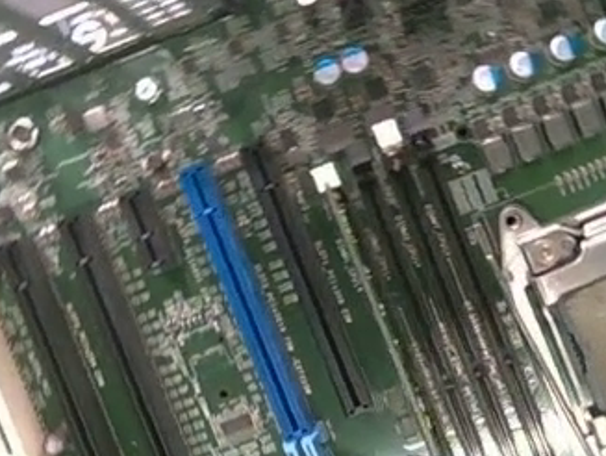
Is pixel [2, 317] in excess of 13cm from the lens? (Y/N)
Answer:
Y
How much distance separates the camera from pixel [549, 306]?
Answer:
22.6cm
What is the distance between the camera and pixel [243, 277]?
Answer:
23.1cm
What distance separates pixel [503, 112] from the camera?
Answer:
22.9cm
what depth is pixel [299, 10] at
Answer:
23.8cm
